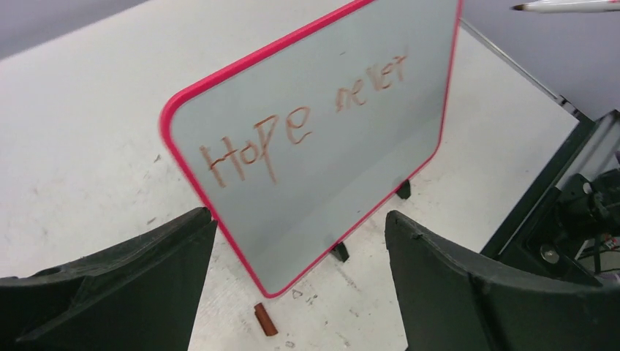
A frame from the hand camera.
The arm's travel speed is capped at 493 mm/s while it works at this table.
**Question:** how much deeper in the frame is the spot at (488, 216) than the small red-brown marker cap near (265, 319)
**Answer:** The gap is 11.6 cm.

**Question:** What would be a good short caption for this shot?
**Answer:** A handwritten message on a pink-rimmed board, seen past a robot's gripper.

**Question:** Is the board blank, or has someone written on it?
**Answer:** It has been written on.

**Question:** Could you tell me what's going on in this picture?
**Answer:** A white board with a pink edge and the handwritten words "Hope never" is on a white, slightly marked surface, with dark gripper fingers in front and a small reddish-brown piece nearby.

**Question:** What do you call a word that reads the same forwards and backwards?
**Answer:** A palindrome

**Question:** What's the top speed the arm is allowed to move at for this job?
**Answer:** 493 mm/s

